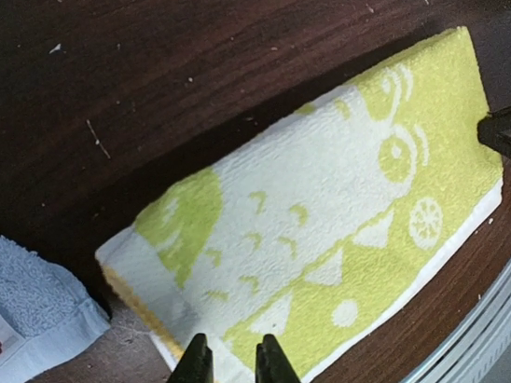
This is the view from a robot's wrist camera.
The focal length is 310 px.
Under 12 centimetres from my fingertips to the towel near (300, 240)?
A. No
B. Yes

B

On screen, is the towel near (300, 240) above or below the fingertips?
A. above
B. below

A

